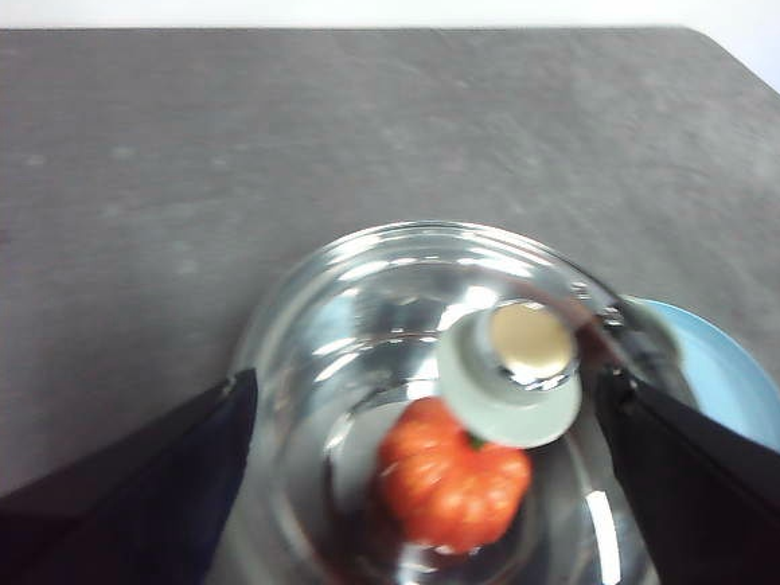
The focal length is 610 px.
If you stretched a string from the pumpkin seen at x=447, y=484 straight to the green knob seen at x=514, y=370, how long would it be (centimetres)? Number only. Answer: 8.2
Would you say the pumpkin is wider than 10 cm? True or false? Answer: False
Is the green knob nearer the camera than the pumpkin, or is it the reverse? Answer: green knob
